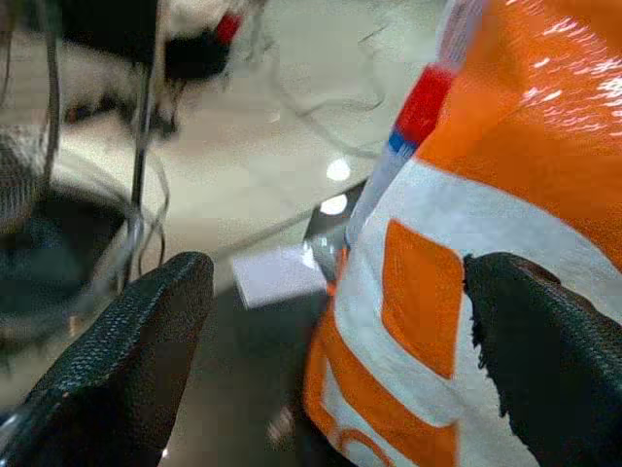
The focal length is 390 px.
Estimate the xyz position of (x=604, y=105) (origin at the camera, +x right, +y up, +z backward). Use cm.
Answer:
(9.3, 3.9, -12.4)

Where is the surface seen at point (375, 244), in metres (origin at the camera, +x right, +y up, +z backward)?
(0.033, -0.008, -0.201)

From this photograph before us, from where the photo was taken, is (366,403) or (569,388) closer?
(569,388)

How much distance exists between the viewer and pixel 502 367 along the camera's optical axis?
0.087 metres

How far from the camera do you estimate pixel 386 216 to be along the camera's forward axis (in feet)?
0.629

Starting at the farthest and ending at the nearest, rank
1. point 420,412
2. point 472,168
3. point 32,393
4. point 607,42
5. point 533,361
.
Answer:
point 420,412 > point 472,168 > point 607,42 > point 533,361 > point 32,393

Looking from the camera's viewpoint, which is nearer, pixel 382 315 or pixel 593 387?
pixel 593 387

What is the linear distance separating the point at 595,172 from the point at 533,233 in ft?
0.093

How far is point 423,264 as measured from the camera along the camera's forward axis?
0.586 ft

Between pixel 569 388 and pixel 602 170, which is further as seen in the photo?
pixel 602 170

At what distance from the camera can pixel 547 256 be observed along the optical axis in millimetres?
142

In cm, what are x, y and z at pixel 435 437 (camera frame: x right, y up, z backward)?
(6.4, -10.7, -20.1)

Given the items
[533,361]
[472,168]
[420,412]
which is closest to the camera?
[533,361]

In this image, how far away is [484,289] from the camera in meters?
0.097

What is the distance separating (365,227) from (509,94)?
3.58 inches

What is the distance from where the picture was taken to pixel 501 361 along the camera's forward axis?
0.087m

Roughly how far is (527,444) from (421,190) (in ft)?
0.371

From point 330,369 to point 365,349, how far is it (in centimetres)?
4.8

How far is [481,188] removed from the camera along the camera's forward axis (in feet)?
0.504

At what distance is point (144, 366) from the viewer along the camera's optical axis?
2.57 inches

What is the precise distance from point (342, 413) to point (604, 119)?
21.6 cm

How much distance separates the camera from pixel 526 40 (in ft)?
0.442

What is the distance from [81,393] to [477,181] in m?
0.146
